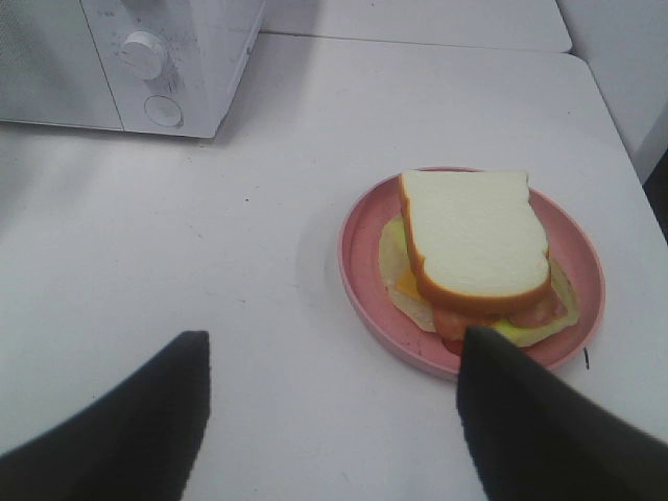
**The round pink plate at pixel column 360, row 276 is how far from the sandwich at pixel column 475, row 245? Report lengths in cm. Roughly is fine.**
Approximately 10 cm

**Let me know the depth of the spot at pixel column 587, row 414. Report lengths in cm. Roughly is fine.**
Approximately 8 cm

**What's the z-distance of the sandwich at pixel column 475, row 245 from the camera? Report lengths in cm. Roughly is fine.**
Approximately 39 cm

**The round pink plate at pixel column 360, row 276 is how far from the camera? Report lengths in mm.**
Approximately 429 mm

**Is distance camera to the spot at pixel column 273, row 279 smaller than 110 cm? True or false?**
True

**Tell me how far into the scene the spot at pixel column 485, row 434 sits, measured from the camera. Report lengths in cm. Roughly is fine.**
Approximately 11 cm

